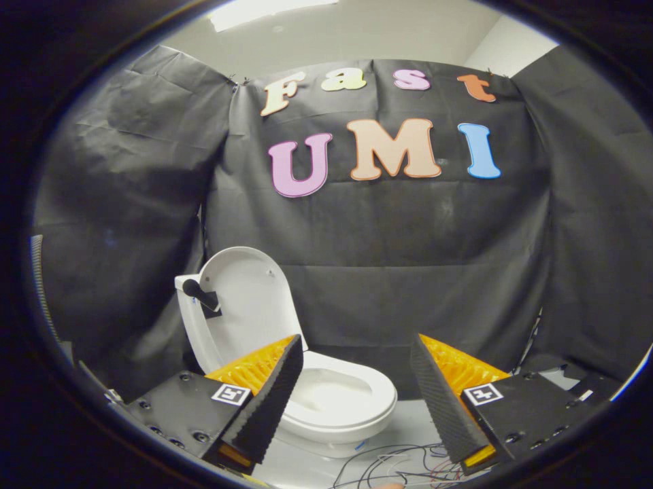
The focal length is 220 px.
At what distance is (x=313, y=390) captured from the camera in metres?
0.476

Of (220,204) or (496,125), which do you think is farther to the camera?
(220,204)

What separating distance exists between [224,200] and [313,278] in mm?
575

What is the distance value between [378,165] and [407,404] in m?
1.091

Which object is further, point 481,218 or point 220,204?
point 220,204

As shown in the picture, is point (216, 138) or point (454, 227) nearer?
point (454, 227)

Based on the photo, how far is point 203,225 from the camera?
3.086 ft

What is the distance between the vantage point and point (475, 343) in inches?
25.31

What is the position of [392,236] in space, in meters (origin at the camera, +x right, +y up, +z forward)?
(0.228, 0.035, 0.756)

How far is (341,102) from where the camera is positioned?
2.542 feet

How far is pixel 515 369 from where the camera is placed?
569mm

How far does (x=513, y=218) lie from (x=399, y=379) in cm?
88.4

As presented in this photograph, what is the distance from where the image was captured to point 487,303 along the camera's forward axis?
64.3cm

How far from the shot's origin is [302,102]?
2.723ft

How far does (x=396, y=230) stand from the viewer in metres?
0.750

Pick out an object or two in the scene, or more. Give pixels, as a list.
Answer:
- floor (405, 424)
- bright ceiling light (263, 11)
- toilet (331, 401)
- pale wall (358, 34)

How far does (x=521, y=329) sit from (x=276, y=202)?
3.960 feet

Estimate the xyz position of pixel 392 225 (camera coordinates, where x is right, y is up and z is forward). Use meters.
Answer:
(0.229, 0.077, 0.752)
